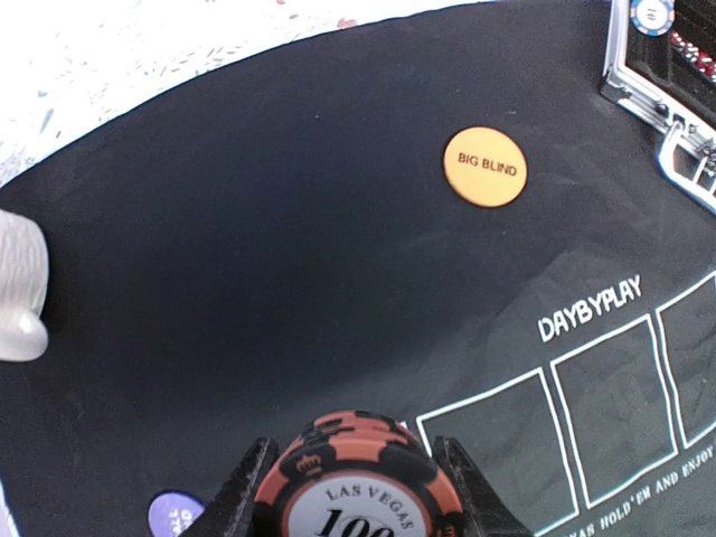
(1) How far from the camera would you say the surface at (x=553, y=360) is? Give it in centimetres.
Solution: The estimated depth of the surface at (x=553, y=360) from the camera is 17.9 cm.
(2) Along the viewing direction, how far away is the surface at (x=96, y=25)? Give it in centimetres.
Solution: The distance from the camera to the surface at (x=96, y=25) is 26.2 cm.
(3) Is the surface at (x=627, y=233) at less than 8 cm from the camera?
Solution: Nope.
